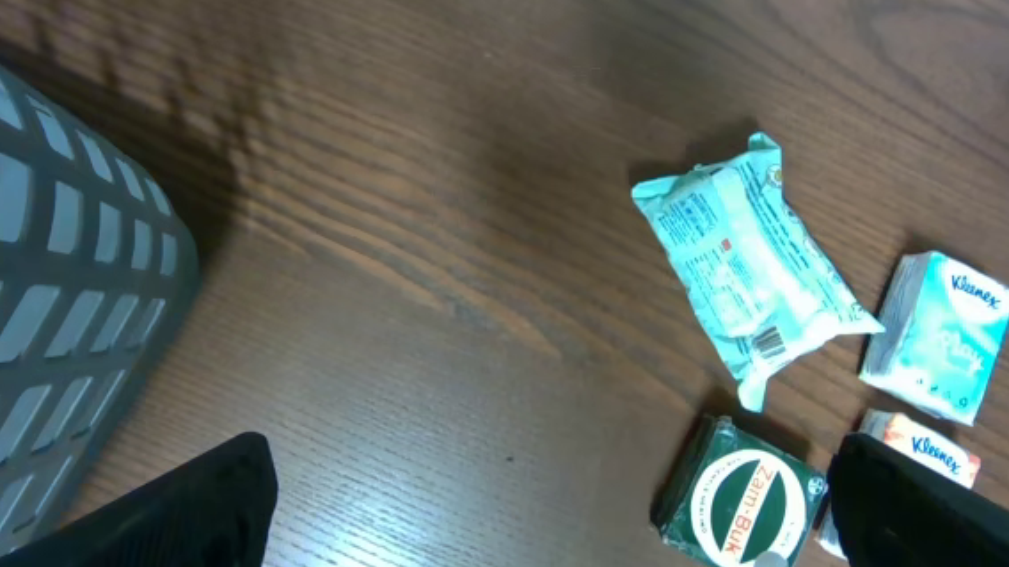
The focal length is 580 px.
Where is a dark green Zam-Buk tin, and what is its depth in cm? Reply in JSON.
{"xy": [734, 511], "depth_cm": 26.7}
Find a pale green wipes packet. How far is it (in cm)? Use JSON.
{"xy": [775, 304], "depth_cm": 27.2}
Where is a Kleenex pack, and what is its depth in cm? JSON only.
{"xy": [947, 306], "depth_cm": 28.6}
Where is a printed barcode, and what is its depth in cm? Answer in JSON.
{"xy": [766, 342], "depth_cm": 27.3}
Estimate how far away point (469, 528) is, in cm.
27.8
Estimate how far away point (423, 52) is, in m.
0.310
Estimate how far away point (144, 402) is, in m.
0.272
